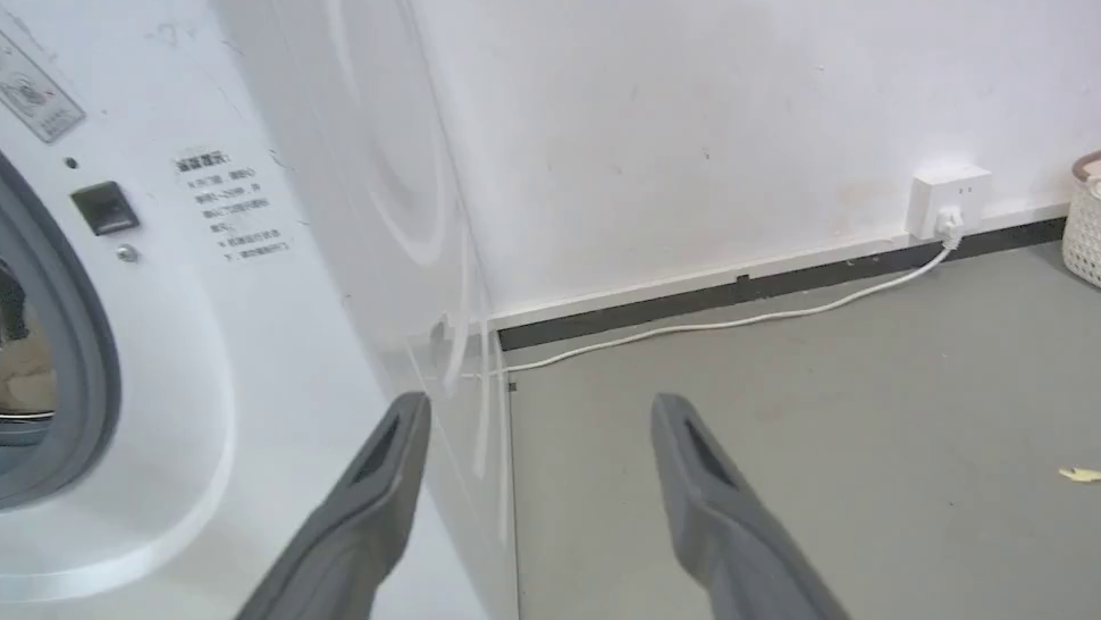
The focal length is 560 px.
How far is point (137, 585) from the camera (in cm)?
39.4
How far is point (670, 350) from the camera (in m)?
0.850
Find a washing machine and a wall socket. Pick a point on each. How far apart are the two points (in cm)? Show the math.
Washing machine: at (132, 157), depth: about 22.0 cm
Wall socket: at (949, 185), depth: about 77.1 cm
Offset in the image plane: about 78.4 cm
Depth offset = 77.1 - 22.0 = 55.1 cm
Straight-line distance = sqrt(offset in the image plane^2 + depth offset^2) = sqrt(78.4^2 + 55.1^2) = 95.8 cm
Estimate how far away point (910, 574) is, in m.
0.522
